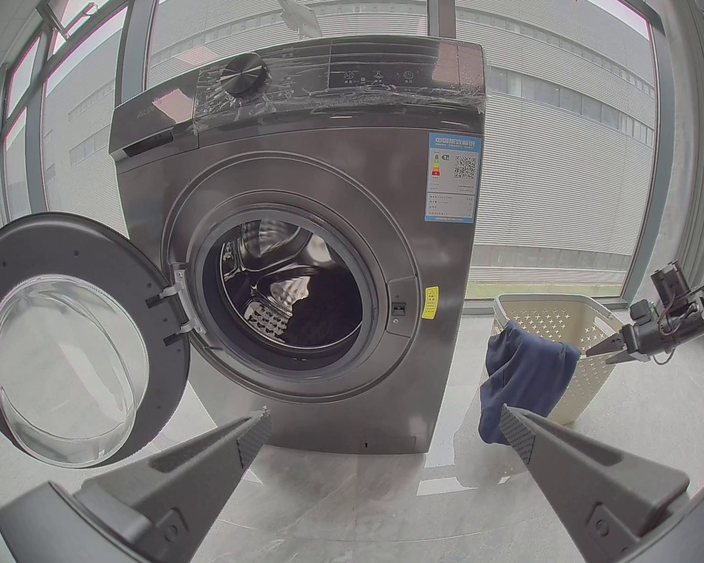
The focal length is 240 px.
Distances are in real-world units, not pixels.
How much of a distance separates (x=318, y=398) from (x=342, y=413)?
0.064 metres

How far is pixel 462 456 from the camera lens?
1.712 feet

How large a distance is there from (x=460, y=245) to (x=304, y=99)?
10.58 inches

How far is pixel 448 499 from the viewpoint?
424 millimetres

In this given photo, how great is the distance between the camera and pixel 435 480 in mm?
476

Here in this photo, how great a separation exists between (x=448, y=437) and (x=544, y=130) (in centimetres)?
133.2

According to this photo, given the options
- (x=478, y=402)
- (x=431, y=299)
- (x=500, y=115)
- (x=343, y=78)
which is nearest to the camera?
(x=343, y=78)

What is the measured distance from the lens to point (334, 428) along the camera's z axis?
0.510m

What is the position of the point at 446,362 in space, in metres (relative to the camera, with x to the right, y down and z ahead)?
(0.165, 0.143, 0.394)

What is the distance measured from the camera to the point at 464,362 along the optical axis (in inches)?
33.64

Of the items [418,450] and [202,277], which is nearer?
[202,277]

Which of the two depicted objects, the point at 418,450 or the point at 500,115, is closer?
the point at 418,450

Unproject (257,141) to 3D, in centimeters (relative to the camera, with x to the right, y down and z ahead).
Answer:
(-12.2, -17.7, 28.0)

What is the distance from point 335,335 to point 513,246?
1.035 meters

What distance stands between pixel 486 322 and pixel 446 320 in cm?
90.3

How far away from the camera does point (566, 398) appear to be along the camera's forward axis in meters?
0.458

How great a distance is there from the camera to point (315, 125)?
265 millimetres

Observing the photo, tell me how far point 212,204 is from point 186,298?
0.623 feet

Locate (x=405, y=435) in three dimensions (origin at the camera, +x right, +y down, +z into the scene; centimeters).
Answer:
(11.9, 36.5, 50.3)

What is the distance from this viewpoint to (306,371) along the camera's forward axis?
44.9 centimetres

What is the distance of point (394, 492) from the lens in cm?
46.4

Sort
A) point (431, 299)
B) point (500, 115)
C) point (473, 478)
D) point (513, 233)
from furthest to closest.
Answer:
point (513, 233)
point (500, 115)
point (473, 478)
point (431, 299)

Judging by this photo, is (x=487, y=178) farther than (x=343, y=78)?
Yes
